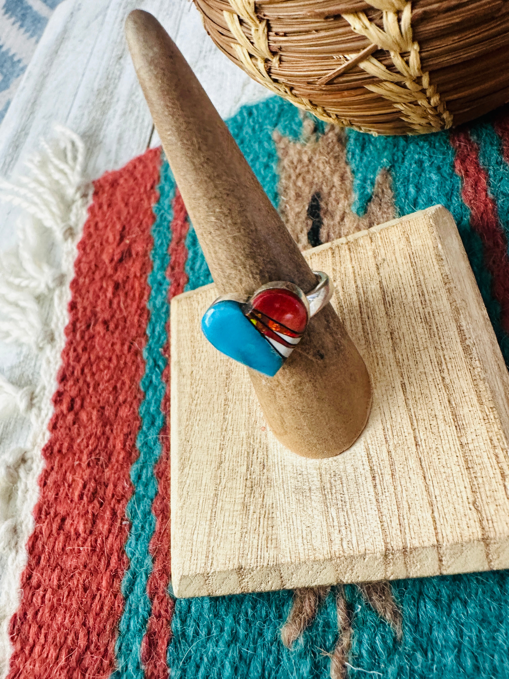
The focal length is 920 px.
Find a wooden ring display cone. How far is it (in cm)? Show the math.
Location: (251, 251)
Opposite edges: (136, 10), (346, 448)
Apparent size = √((346 - 136)² + (448 - 10)²) = 486 px
Physical size ≈ 9.4 cm
Distance = focal length · physical size / apparent size = 920 · 9.4 / 486 = 17.8 cm
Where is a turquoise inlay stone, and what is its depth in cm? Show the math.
Location: (239, 337)
Opposite edges: (207, 309), (277, 371)
Apparent size = √((277 - 207)² + (371 - 309)²) = 94 px
Physical size ≈ 1.8 cm
Distance = focal length · physical size / apparent size = 920 · 1.8 / 94 = 17.6 cm
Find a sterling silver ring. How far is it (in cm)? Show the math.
Location: (264, 322)
Opposite edges: (212, 344), (333, 290)
Apparent size = √((333 - 212)² + (344 - 290)²) = 133 px
Physical size ≈ 2.5 cm
Distance = focal length · physical size / apparent size = 920 · 2.5 / 133 = 17.3 cm
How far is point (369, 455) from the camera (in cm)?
19.9
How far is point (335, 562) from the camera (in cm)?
19.1
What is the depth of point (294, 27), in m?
0.193
